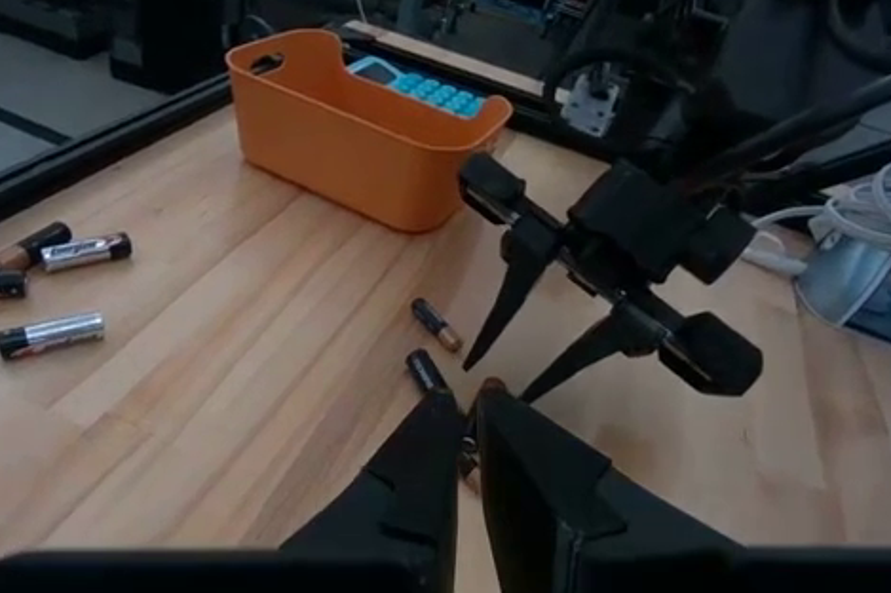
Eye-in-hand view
Question: Along the approach direction, how far is the small orange plastic bin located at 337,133 past the fingertips?
Answer: 35.3 centimeters

Question: Distance from the end of the fingers to the battery located at 29,341, please.
Answer: 28.0 centimeters

Question: Estimate the left/right move needed to align the gripper with the small orange plastic bin.
Answer: Left by 5.8 centimeters

Question: In the wrist cam view, is the small orange plastic bin up or down from where the gripper points, and by how much?
Answer: Up by 2.5 centimeters

